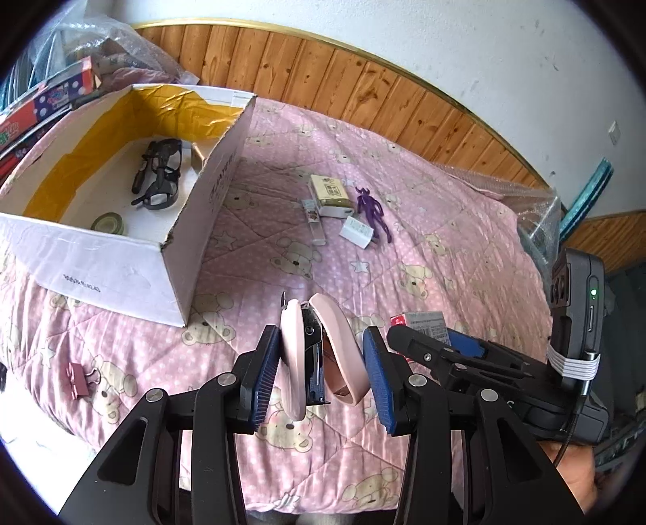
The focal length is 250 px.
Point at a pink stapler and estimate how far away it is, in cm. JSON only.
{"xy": [321, 354], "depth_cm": 11.3}
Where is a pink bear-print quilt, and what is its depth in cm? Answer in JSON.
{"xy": [456, 257], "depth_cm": 43.0}
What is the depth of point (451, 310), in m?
0.323
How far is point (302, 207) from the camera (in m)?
0.357
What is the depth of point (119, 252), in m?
0.115
